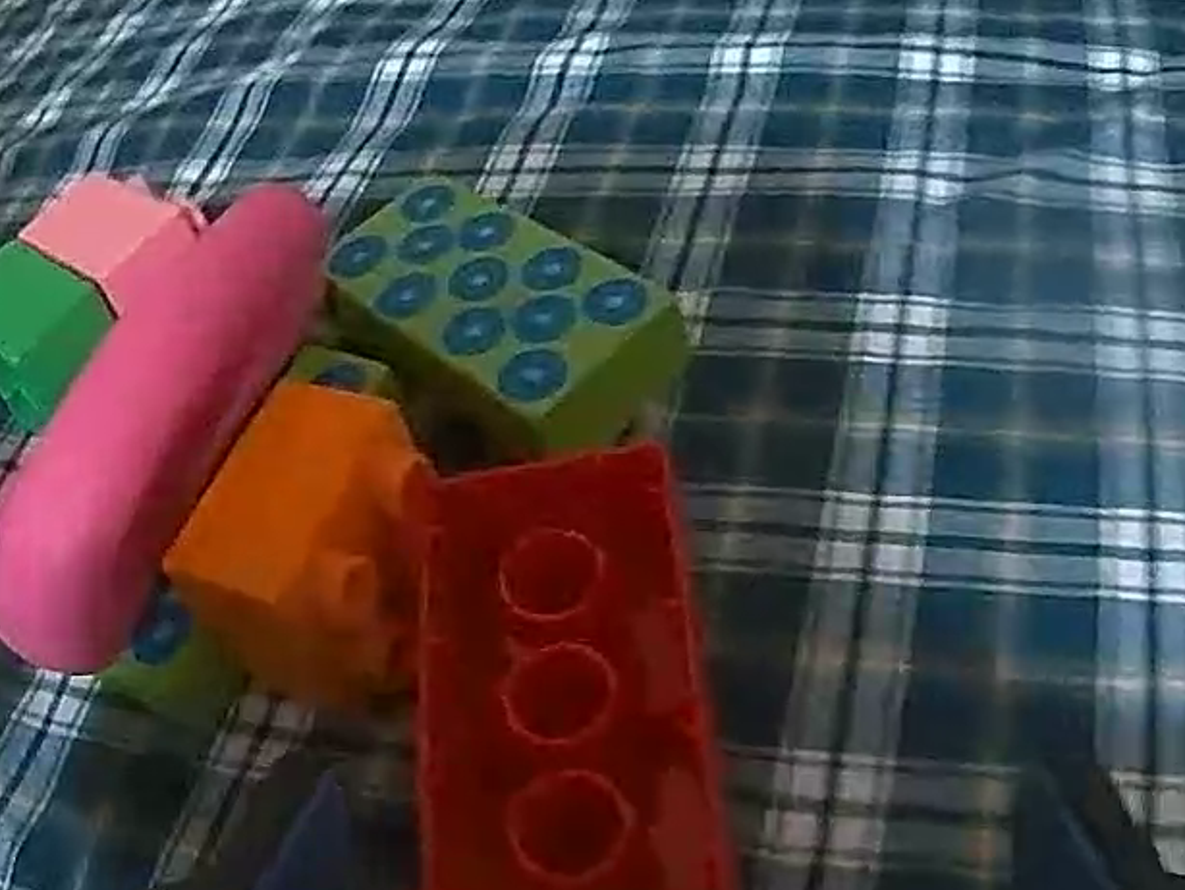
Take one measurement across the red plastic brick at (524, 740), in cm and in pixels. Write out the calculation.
Real size ≈ 3.2 cm
Edges: (417, 757), (709, 712)
Size in pixels = sqrt((709 - 417)^2 + (757 - 712)^2) = 295 px
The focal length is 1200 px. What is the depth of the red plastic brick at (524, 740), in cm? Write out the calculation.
Distance = focal length * real size / size in pixels = 1200 * 3.2 / 295 = 13.0 cm
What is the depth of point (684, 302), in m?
0.195
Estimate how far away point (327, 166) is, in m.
0.235
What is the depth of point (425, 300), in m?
0.182
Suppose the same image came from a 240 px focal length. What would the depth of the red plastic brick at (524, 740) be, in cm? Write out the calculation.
Distance = focal length * real size / size in pixels = 240 * 3.2 / 295 = 2.6 cm
